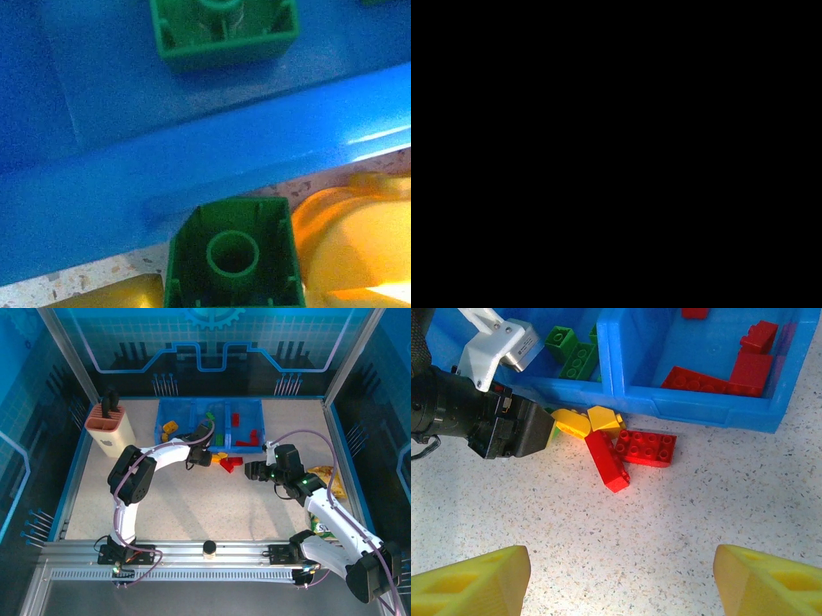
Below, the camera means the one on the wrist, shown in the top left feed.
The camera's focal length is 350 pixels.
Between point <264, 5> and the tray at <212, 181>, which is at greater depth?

point <264, 5>

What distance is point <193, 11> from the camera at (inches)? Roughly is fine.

4 in

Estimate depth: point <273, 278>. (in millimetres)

98 mm

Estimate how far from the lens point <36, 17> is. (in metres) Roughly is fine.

0.10 m

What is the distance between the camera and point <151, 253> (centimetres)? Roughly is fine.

11 cm

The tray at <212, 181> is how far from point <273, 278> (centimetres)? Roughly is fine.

6 cm

